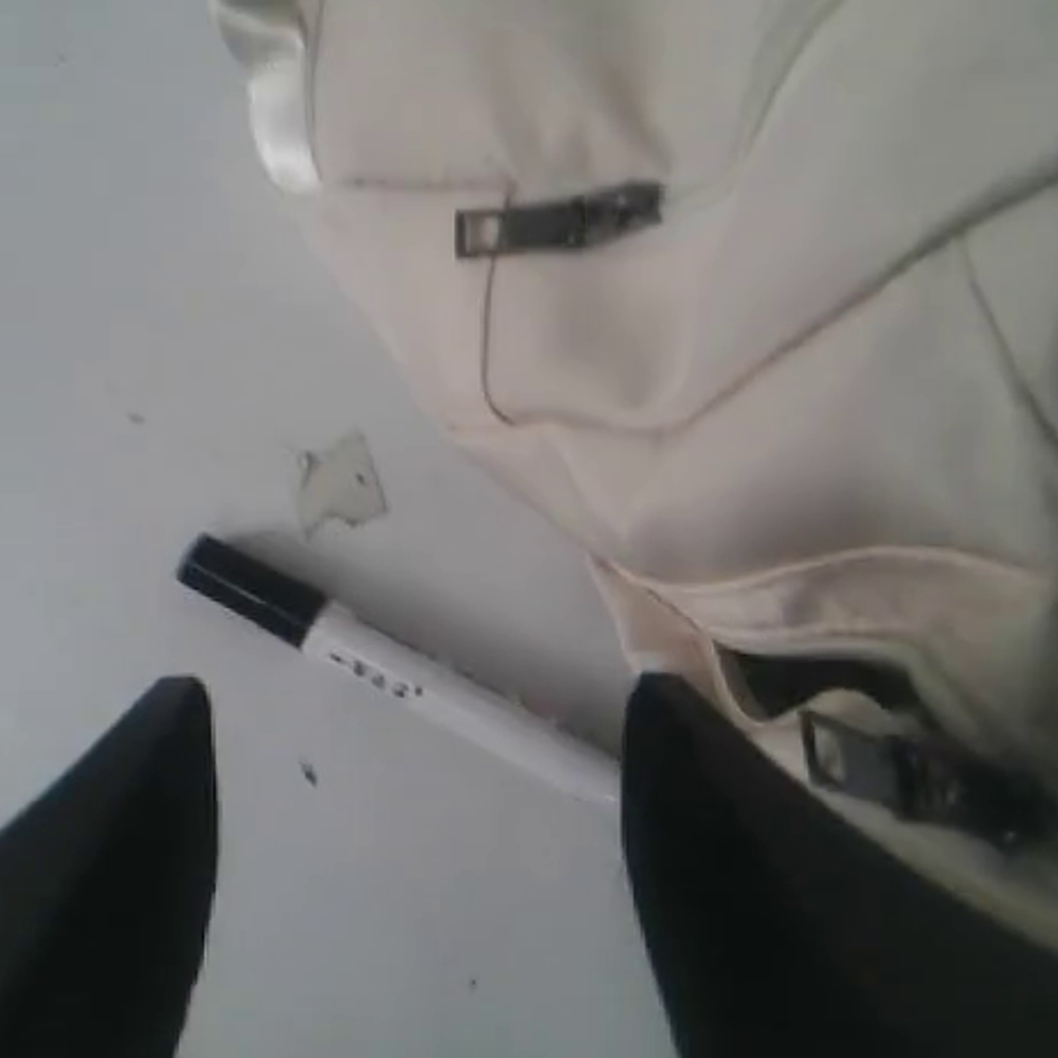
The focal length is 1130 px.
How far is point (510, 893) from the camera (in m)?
0.25
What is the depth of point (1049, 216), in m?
0.11
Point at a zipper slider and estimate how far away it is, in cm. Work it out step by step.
Location: (579, 221)
Opposite edges: (456, 241), (659, 206)
Apparent size = sqrt((659 - 456)**2 + (241 - 206)**2) = 206 px
True size ~ 3.9 cm
Depth = focal length * true size / apparent size = 1130 * 3.9 / 206 = 21.4 cm
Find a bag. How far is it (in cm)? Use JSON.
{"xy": [749, 249], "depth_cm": 15.1}
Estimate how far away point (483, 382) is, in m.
0.21
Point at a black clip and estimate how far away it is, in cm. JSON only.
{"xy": [916, 781], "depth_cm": 13.8}
